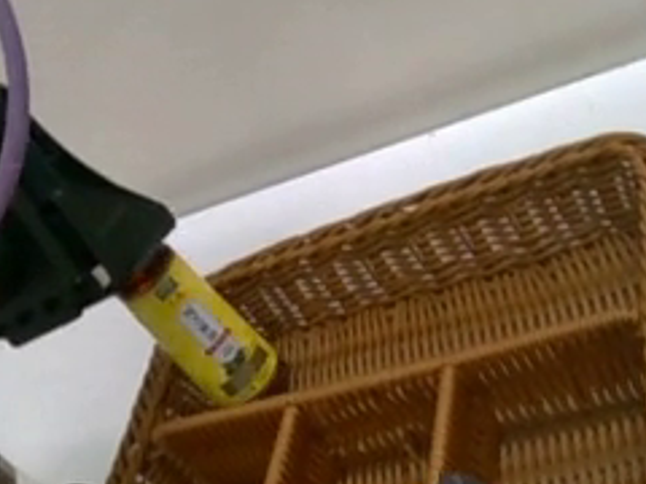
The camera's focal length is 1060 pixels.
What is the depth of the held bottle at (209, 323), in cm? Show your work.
True size ≈ 3.9 cm
Edges: (174, 359), (229, 304)
Apparent size = √((229 − 174)² + (359 − 304)²) = 78 px
Distance = focal length × true size ÷ apparent size = 1060 × 3.9 ÷ 78 = 53.0 cm
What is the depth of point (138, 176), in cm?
87.3
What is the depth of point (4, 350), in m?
0.85
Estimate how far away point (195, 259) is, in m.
0.79
